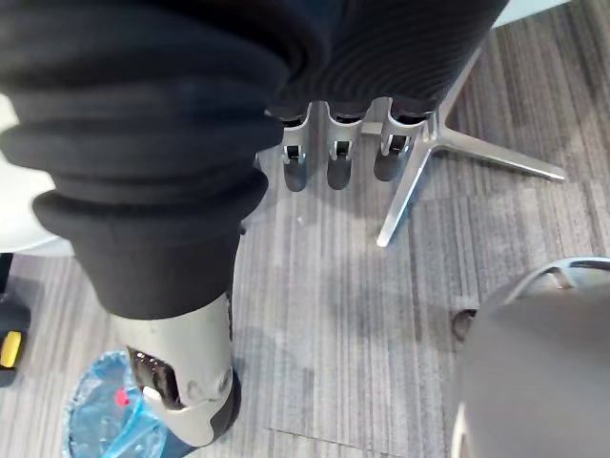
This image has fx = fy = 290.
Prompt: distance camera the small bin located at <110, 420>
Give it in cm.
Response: Close to 52.4 cm.

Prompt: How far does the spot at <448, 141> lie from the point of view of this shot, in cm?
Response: 55.8 cm from the camera.

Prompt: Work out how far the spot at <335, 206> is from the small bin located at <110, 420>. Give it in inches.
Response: Roughly 24.5 in.

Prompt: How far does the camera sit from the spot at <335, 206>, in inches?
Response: I'd say 27.3 in.

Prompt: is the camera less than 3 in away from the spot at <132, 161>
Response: Yes

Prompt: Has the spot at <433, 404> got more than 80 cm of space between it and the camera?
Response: No

